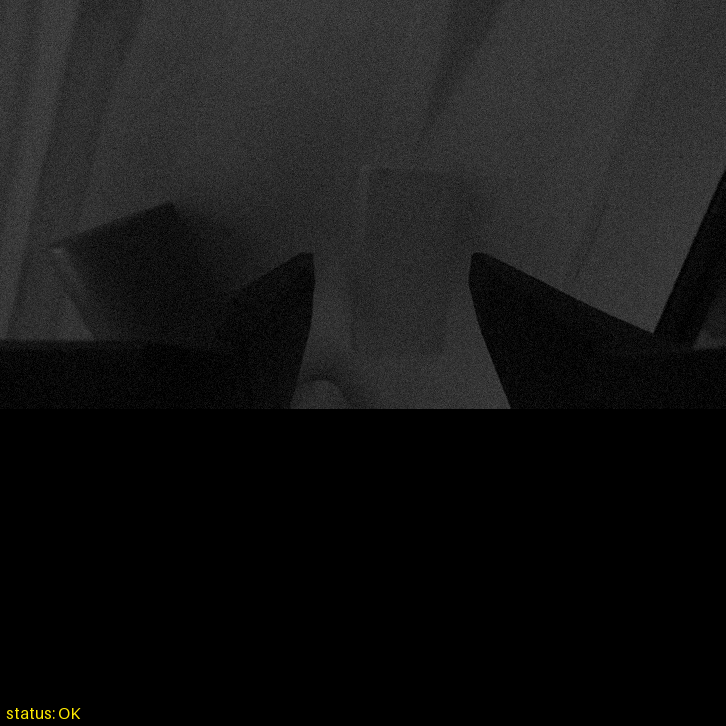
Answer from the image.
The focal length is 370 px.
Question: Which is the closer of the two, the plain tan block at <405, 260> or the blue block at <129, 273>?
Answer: blue block

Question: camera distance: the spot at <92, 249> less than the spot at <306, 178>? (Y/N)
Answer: Y

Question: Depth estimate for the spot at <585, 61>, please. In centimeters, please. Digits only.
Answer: 12.8

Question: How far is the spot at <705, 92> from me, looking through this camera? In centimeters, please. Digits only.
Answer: 13.8

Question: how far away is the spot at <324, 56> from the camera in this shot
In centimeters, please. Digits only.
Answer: 11.4

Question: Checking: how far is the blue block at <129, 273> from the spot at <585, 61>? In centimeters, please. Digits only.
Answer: 15.8

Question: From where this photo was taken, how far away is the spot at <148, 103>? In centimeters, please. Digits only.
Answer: 10.9

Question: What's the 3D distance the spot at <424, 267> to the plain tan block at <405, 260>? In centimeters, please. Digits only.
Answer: 0.7

